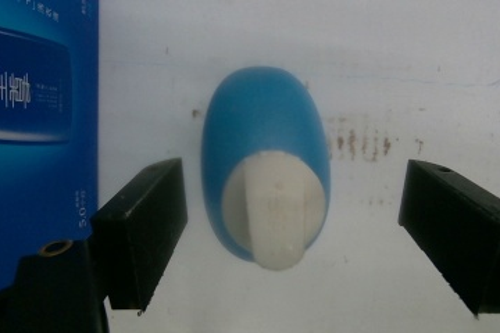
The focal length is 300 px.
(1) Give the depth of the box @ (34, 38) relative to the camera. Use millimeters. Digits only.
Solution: 175
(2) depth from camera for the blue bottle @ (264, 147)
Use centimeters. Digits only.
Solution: 10.1
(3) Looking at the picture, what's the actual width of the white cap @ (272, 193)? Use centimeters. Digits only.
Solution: 3.2
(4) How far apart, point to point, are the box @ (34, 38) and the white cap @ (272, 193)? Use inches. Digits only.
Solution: 7.2
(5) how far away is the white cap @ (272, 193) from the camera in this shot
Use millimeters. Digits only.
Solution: 88
